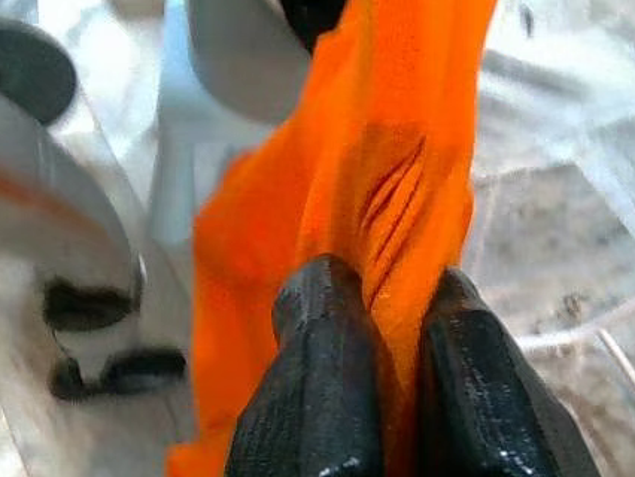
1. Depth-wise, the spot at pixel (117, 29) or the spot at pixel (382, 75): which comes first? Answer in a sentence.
Of the spot at pixel (117, 29) and the spot at pixel (382, 75), nearest the camera position is the spot at pixel (382, 75).
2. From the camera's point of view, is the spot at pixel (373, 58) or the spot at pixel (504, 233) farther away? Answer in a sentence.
Comparing how far the spot at pixel (504, 233) and the spot at pixel (373, 58) are from the camera, the farther is the spot at pixel (504, 233).
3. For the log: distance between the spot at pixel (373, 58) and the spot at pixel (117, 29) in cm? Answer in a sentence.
distance from the spot at pixel (373, 58) to the spot at pixel (117, 29) is roughly 134.4 centimeters
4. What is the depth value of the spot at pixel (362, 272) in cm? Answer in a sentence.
Seen from the camera, the spot at pixel (362, 272) lies at a depth of 7.7 centimeters.
